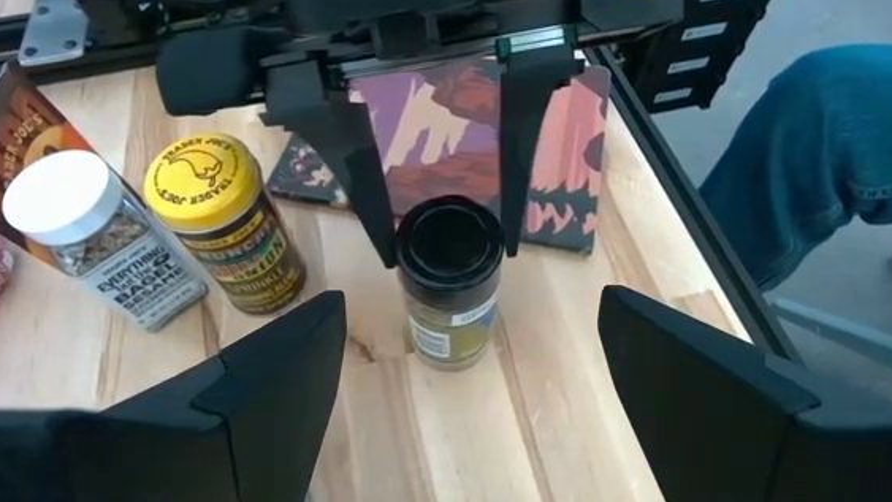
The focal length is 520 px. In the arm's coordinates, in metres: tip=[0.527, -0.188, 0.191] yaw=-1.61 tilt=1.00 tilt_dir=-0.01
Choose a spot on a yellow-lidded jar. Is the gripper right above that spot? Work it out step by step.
Yellow-lidded jar: at (206, 197)
Where the gripper would land: (465, 482)
Offset right in the picture ≈ -0.110 m
Offset up in the picture ≈ 0.092 m
Picture right, in the arm's axes = (cos(yaw), sin(yaw)) = (cos(-1.61), sin(-1.61)) = (-0.039, -0.999)
Picture up, in the arm's axes = (-sin(yaw), cos(yaw)) = (0.999, -0.039)
Move = offset right × picture right + offset up × picture up = -0.110 × (-0.039, -0.999) + 0.092 × (0.999, -0.039) = (0.096, 0.106) m
Goal = tip + move = (0.527, -0.188) + (0.096, 0.106) = (0.623, -0.082) m
Length of the move = √(0.096² + 0.106²) = 0.143 m
Lined up (within 0.02 m)? 0.143 ≥ 0.02, so no
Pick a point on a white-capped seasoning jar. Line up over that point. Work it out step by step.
White-capped seasoning jar: at (72, 209)
Where the gripper would land: (465, 482)
Offset right in the picture ≈ -0.168 m
Offset up in the picture ≈ 0.087 m
Picture right, in the arm's axes = (cos(yaw), sin(yaw)) = (cos(-1.61), sin(-1.61)) = (-0.039, -0.999)
Picture up, in the arm's axes = (-sin(yaw), cos(yaw)) = (0.999, -0.039)
Move = offset right × picture right + offset up × picture up = -0.168 × (-0.039, -0.999) + 0.087 × (0.999, -0.039) = (0.093, 0.164) m
Goal = tip + move = (0.527, -0.188) + (0.093, 0.164) = (0.620, -0.024) m
Length of the move = √(0.093² + 0.164²) = 0.189 m
Already lined up (within 0.02 m)? 0.189 ≥ 0.02, so no
